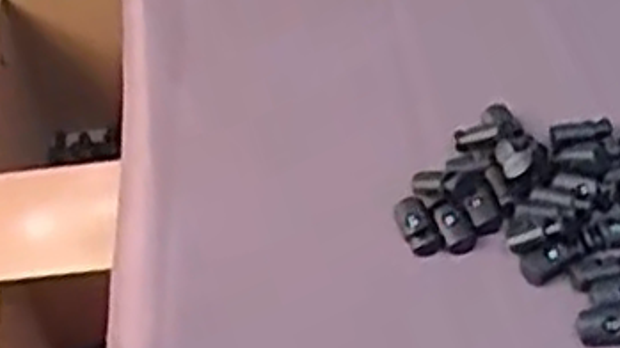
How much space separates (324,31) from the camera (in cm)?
46.5

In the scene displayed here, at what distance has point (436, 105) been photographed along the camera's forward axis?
41.5cm

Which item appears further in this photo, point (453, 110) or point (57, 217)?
point (57, 217)

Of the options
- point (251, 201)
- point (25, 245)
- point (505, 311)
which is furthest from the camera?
point (25, 245)

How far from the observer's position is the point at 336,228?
0.384 meters

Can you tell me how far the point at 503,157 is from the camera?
0.384 meters

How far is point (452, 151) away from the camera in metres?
0.398

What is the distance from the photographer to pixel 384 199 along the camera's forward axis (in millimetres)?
386

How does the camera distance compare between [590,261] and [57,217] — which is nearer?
[590,261]

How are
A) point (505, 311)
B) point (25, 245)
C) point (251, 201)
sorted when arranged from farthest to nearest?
point (25, 245), point (251, 201), point (505, 311)

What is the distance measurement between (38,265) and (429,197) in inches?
20.30

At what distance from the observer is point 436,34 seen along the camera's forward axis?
0.445 meters

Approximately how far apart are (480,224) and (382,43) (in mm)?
101

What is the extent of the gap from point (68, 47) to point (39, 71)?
0.121ft

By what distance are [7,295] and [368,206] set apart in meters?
0.503

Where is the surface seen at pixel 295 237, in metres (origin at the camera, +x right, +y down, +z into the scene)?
(-0.005, 0.021, 0.385)

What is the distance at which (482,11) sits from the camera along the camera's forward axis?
45.8 cm

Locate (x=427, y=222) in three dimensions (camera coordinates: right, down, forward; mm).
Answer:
(39, 16, 379)

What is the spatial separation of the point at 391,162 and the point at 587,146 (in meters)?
0.067

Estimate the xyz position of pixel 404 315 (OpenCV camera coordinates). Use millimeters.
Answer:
(30, 45, 362)

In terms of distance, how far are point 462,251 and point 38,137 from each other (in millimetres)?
842

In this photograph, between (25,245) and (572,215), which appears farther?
(25,245)

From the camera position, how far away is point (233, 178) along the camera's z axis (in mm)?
412
